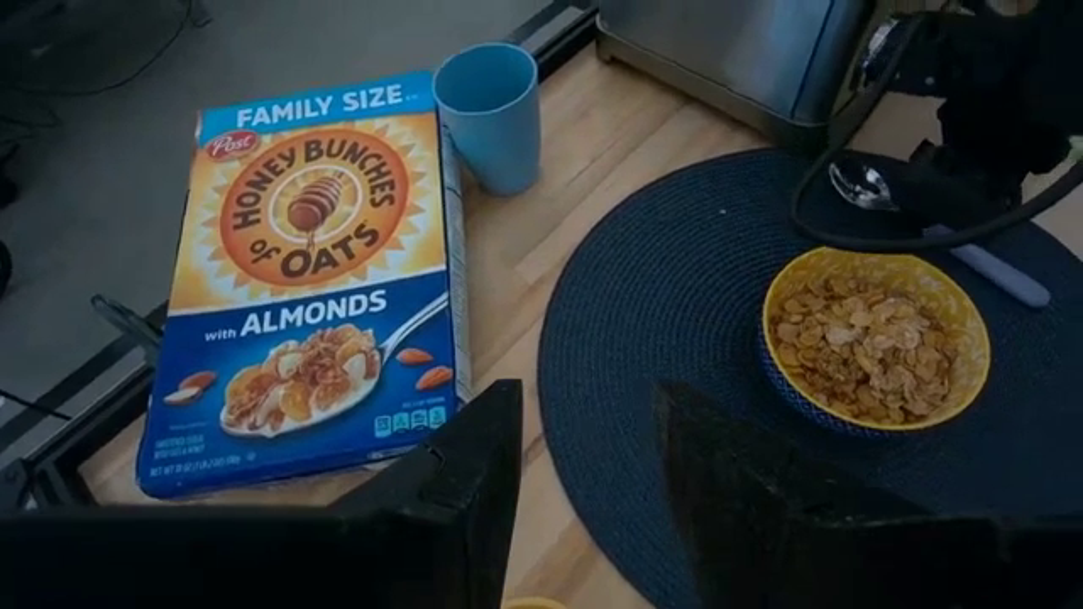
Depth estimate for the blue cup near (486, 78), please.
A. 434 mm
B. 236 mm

A

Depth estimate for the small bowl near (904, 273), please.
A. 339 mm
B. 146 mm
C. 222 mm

A

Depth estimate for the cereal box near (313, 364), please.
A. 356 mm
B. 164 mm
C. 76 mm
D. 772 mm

A

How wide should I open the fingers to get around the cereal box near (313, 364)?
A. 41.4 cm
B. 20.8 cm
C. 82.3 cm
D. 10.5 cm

B

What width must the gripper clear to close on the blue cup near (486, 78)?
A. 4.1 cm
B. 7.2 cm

B

